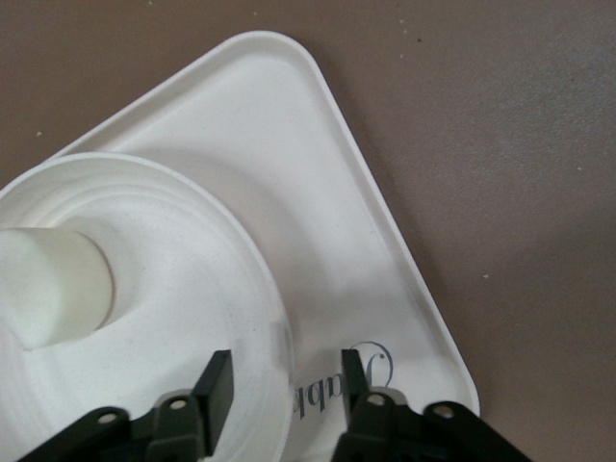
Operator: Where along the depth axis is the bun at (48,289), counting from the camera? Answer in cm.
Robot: Around 16.8 cm.
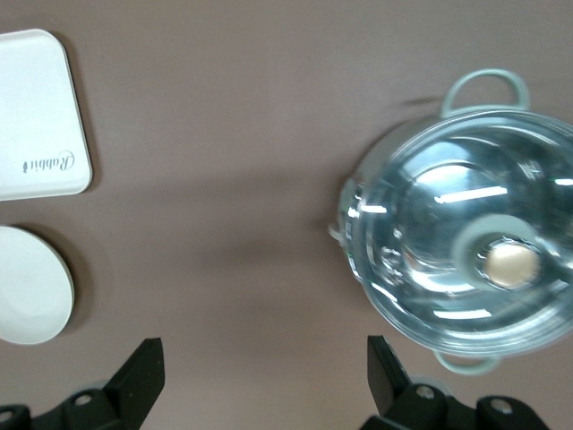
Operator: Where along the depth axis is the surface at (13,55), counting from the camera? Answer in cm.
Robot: Around 46.7 cm.
